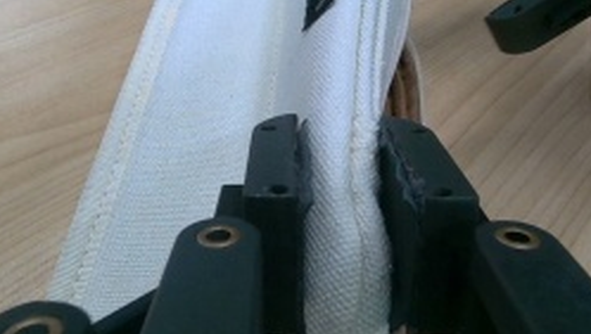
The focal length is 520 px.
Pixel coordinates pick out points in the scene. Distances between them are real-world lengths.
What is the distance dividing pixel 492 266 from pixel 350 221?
0.108 feet

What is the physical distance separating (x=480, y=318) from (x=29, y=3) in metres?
0.23

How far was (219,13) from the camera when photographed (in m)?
0.23

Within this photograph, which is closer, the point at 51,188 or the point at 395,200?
the point at 395,200

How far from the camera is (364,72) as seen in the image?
0.420ft

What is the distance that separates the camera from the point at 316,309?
0.10 metres

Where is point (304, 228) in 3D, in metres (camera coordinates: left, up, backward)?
(-0.002, -0.012, -0.101)

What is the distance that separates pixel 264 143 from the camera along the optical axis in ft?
0.34

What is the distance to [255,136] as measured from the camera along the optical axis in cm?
10.6

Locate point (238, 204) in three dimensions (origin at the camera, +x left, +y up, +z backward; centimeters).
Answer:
(1.0, -0.7, -9.3)

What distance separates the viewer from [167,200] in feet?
0.59

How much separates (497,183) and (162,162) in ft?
0.46

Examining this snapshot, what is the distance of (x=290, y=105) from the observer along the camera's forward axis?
0.472 ft

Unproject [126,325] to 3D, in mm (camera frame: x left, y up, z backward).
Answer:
(23, -22, -71)

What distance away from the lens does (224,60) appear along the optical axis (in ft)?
0.70

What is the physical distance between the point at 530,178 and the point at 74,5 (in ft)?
0.71

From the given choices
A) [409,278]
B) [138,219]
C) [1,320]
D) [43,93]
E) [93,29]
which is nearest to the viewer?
[1,320]

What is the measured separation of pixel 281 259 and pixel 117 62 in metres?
0.16

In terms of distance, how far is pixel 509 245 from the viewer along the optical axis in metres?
0.07

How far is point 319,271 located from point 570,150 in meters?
0.19

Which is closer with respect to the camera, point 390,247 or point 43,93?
point 390,247

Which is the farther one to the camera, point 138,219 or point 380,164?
point 138,219

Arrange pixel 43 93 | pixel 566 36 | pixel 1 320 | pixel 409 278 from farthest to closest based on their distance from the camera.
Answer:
pixel 566 36
pixel 43 93
pixel 409 278
pixel 1 320
